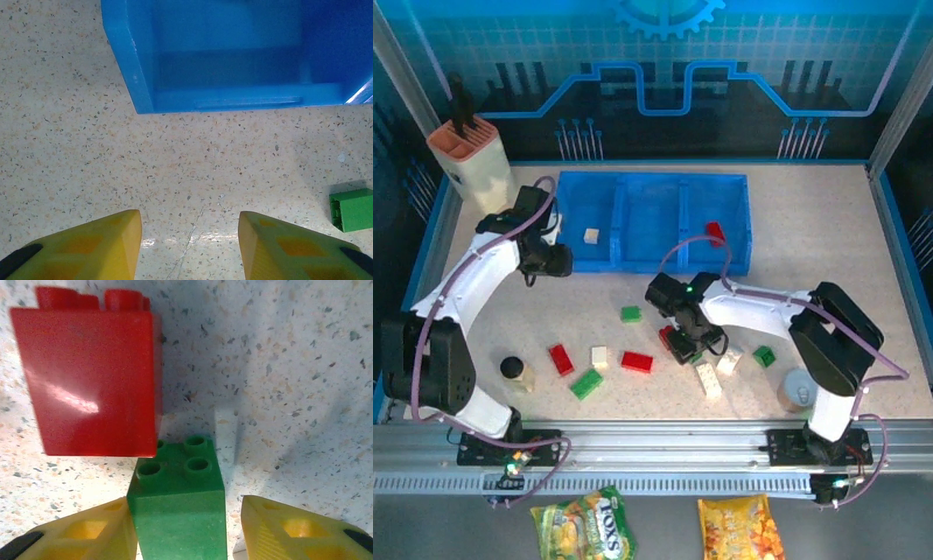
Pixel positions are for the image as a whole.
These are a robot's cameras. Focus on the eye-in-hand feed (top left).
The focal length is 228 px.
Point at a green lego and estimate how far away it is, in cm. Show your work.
Position in the image: (353, 210)
Edges: (350, 191), (356, 230)
Size in pixels = sqrt((356 - 350)^2 + (230 - 191)^2) = 39 px
Real size: about 3.5 cm
Distance from the camera = focal length * real size / size in pixels = 228 * 3.5 / 39 = 20.5 cm
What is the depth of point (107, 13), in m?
0.092
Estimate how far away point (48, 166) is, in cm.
21.1
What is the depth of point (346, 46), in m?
0.151
